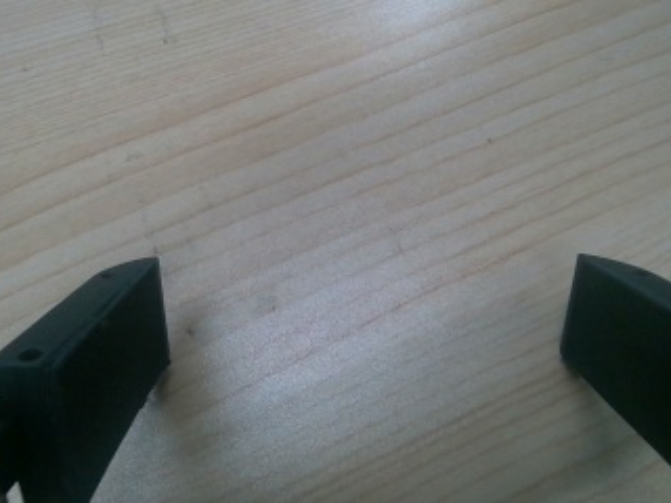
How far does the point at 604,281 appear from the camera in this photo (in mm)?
81

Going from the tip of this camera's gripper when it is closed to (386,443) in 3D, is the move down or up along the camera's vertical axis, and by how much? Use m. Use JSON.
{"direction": "down", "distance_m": 0.034}

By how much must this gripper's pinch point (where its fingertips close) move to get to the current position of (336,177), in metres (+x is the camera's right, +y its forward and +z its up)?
(-0.004, 0.009, 0.028)

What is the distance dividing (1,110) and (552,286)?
16.2cm

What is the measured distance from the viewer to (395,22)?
14.5cm

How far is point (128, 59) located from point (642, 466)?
0.171 meters

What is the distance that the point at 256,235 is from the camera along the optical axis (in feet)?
0.381

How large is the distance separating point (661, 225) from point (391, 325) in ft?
0.246

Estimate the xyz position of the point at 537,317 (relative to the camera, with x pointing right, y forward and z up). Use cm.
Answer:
(4.7, 10.9, -1.6)

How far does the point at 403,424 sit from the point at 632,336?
0.048 m

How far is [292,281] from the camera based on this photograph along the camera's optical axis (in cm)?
11.2

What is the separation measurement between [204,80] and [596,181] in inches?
4.51

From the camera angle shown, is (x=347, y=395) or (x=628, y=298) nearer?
(x=628, y=298)

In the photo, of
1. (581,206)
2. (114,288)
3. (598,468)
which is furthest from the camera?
(581,206)

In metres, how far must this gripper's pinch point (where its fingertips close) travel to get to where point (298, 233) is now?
0.019

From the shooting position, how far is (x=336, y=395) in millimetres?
102

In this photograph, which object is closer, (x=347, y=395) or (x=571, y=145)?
(x=347, y=395)

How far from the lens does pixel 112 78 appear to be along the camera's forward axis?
13.6cm

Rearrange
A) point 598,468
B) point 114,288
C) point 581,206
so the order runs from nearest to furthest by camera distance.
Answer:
point 114,288 < point 598,468 < point 581,206

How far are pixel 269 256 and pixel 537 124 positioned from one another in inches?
3.31

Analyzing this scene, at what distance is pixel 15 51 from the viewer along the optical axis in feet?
0.458

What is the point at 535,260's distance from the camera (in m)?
0.115

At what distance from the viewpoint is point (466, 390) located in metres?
0.102

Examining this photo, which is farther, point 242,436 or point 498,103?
point 498,103

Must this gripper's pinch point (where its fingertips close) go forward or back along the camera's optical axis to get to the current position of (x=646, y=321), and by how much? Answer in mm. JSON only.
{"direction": "back", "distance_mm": 41}

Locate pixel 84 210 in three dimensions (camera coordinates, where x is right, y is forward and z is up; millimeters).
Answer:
(-67, 118, 11)

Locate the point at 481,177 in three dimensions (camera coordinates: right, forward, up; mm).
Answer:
(39, 124, 20)
